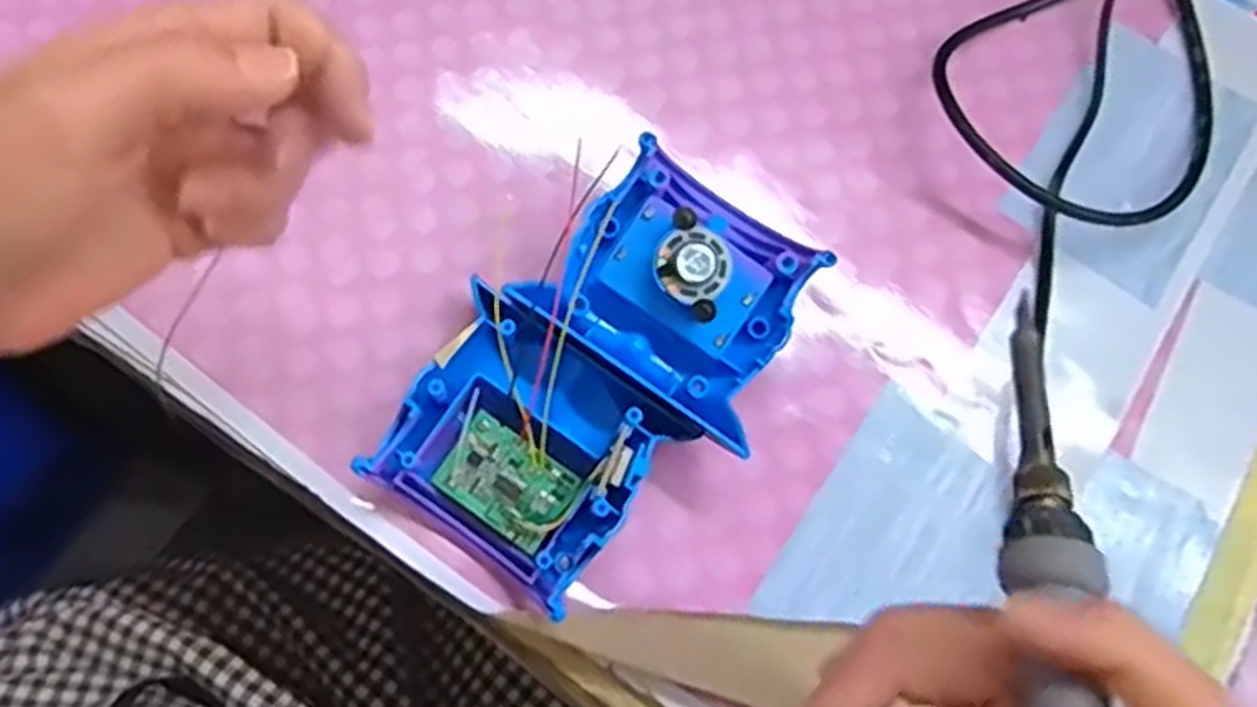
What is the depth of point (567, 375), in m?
0.310
